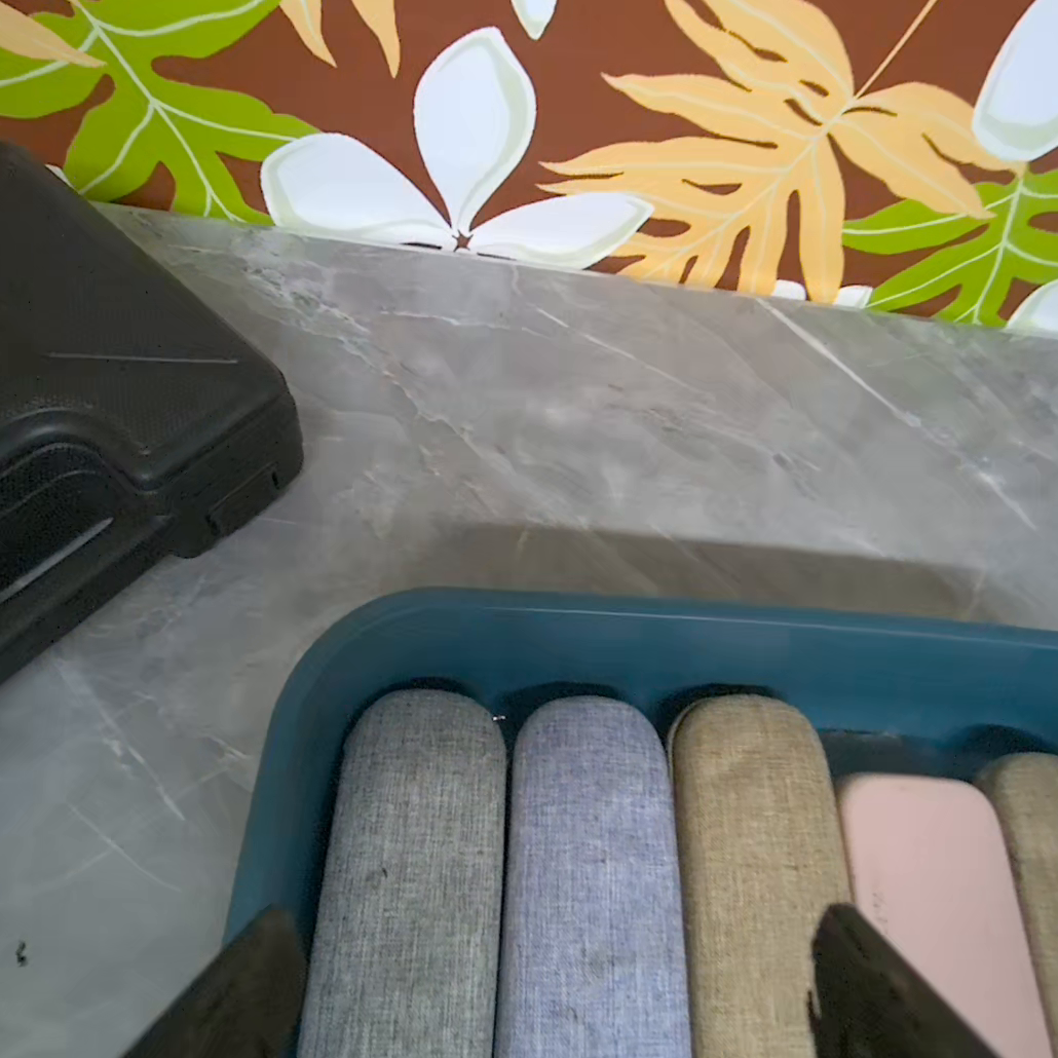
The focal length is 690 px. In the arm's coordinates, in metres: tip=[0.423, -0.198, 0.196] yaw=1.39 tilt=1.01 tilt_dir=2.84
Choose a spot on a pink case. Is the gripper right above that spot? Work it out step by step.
Pink case: at (924, 840)
Going straight down, the gripper lands at: (469, 973)
Offset right in the picture ≈ 0.172 m
Offset up in the picture ≈ 0.042 m
Picture right, in the arm's axes = (cos(yaw), sin(yaw)) = (cos(1.39), sin(1.39)) = (0.180, 0.984)
Picture up, in the arm's axes = (-sin(yaw), cos(yaw)) = (-0.984, 0.180)
Move = offset right × picture right + offset up × picture up = 0.172 × (0.180, 0.984) + 0.042 × (-0.984, 0.180) = (-0.010, 0.177) m
New position = tip + move = (0.423, -0.198) + (-0.010, 0.177) = (0.413, -0.021) m
Distance to move = √((-0.010)² + 0.177²) = 0.177 m
Lined up (within 0.02 m)? 0.177 ≥ 0.02, so no
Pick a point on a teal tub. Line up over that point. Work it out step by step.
Teal tub: at (980, 690)
Going straight down, the gripper lands at: (469, 973)
Offset right in the picture ≈ 0.212 m
Offset up in the picture ≈ 0.099 m
Picture right, in the arm's axes = (cos(yaw), sin(yaw)) = (cos(1.39), sin(1.39)) = (0.180, 0.984)
Picture up, in the arm's axes = (-sin(yaw), cos(yaw)) = (-0.984, 0.180)
Move = offset right × picture right + offset up × picture up = 0.212 × (0.180, 0.984) + 0.099 × (-0.984, 0.180) = (-0.059, 0.226) m
New position = tip + move = (0.423, -0.198) + (-0.059, 0.226) = (0.364, 0.028) m
Distance to move = √((-0.059)² + 0.226²) = 0.234 m
Lined up already (within 0.02 m)? 0.234 ≥ 0.02, so no
